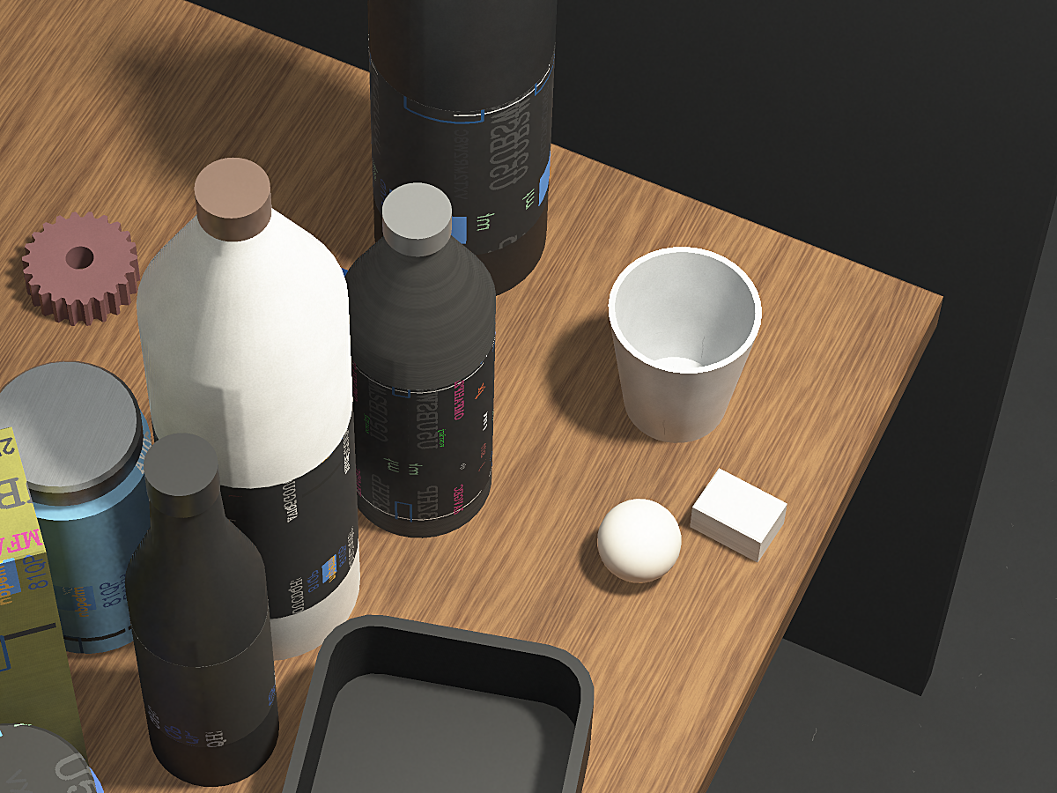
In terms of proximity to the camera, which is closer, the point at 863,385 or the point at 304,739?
the point at 304,739

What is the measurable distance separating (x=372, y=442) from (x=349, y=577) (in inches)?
2.52

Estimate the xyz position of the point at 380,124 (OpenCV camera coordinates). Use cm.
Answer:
(-7.0, -13.0, 156.1)

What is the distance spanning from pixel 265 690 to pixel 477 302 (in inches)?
7.72

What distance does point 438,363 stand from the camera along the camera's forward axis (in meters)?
1.448

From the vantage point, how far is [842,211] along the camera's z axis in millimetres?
1970

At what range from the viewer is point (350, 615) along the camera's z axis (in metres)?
1.548

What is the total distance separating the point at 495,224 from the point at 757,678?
10.05 inches

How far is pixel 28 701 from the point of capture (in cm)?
141.1

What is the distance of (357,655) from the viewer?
150.9 centimetres

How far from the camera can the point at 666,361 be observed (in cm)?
162.6

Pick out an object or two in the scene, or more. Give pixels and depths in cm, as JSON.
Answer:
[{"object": "bottle", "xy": [421, 370], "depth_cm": 145.0}, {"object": "cup", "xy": [683, 331], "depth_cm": 161.3}]

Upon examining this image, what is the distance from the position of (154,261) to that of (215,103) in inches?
14.41

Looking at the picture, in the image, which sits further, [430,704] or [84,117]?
[84,117]

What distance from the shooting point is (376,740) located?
1509 millimetres

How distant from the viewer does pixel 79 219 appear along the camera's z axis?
1647 mm

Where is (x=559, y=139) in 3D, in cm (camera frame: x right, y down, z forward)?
(1.9, -16.0, 204.2)

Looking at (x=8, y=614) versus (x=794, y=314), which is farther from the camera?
(x=794, y=314)
